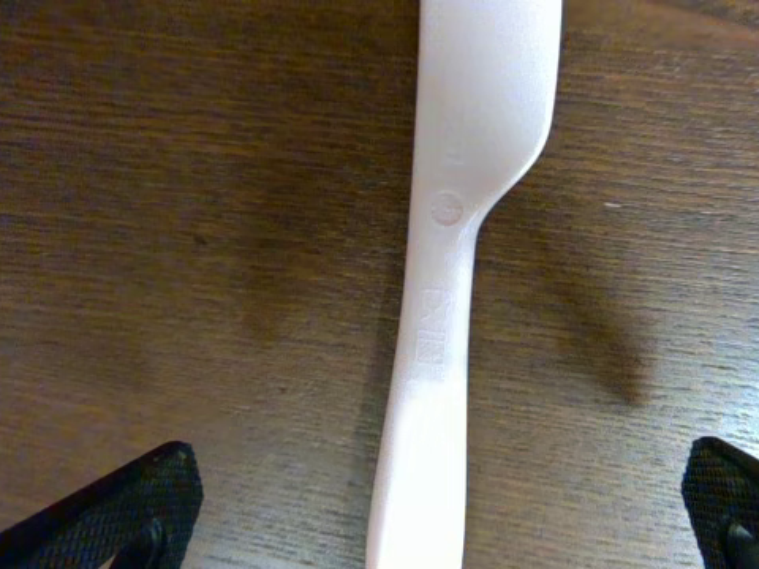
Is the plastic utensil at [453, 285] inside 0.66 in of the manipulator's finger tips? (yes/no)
No

